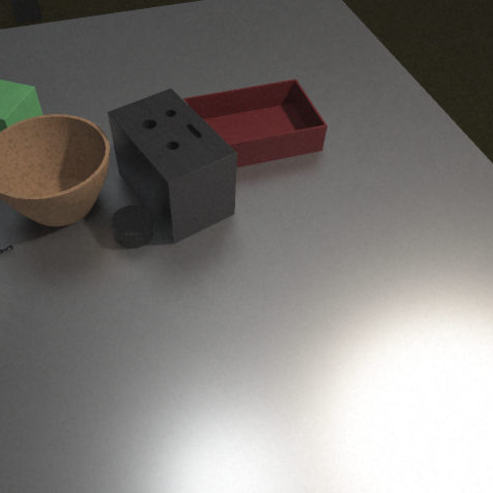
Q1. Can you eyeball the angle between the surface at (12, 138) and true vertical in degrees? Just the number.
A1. 12

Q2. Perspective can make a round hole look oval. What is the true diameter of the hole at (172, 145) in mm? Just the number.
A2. 11

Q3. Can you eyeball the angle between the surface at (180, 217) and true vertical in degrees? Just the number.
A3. 0

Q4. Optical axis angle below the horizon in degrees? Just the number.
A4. 51

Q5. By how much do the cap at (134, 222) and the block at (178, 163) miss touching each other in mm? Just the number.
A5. 6

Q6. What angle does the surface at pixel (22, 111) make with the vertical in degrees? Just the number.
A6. 0

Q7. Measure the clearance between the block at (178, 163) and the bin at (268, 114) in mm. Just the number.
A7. 6

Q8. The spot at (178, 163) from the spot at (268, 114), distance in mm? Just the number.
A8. 195

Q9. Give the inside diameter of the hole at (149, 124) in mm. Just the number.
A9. 13

